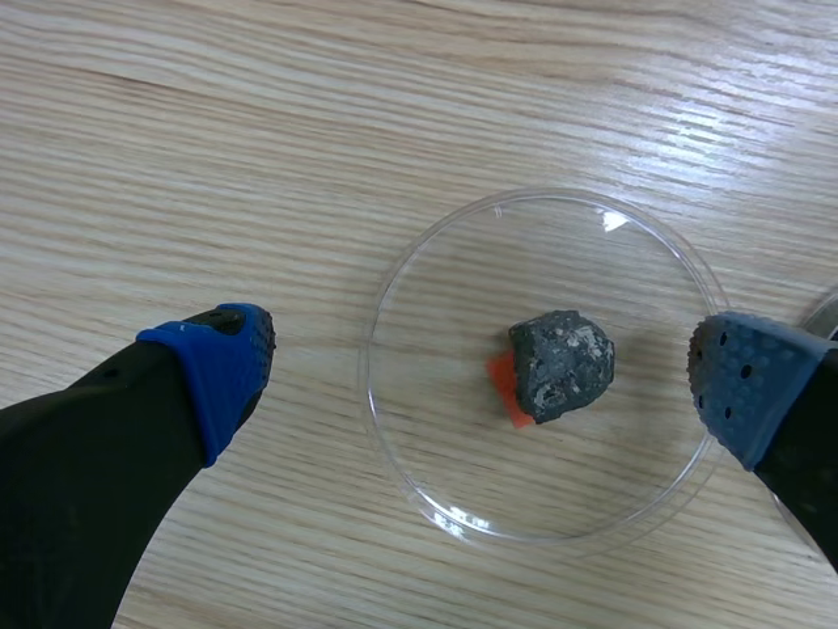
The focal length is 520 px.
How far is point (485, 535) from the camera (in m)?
0.138
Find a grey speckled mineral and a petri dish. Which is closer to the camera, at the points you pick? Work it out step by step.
Grey speckled mineral: at (563, 353), depth ≈ 11.4 cm
Petri dish: at (585, 481), depth ≈ 13.5 cm
Comparison: 11.4 < 13.5
Closer to the camera: grey speckled mineral
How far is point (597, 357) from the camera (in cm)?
11.5
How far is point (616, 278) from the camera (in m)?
0.131
